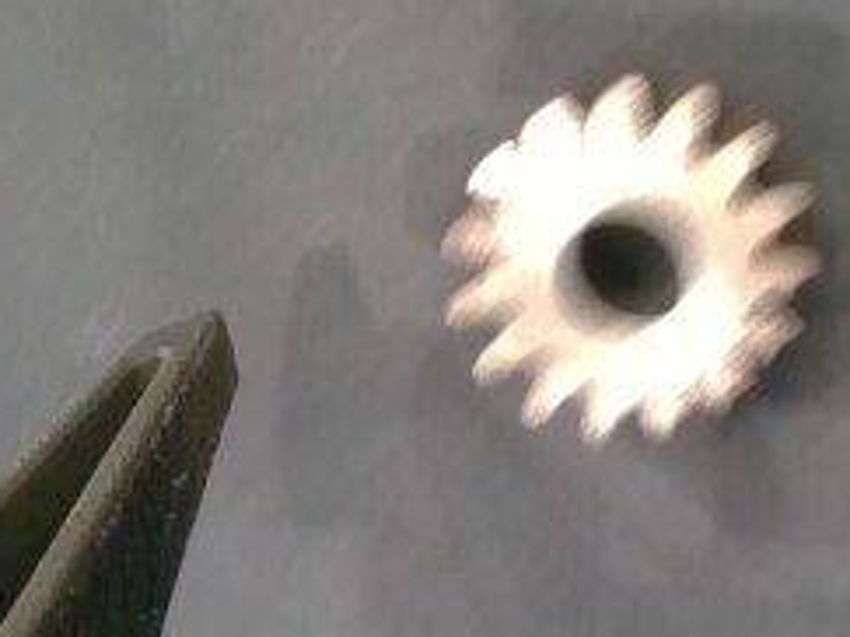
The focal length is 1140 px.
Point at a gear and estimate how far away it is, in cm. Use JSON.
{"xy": [634, 267], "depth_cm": 14.3}
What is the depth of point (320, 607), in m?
0.184
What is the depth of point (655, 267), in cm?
14.4
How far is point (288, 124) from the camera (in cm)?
15.5
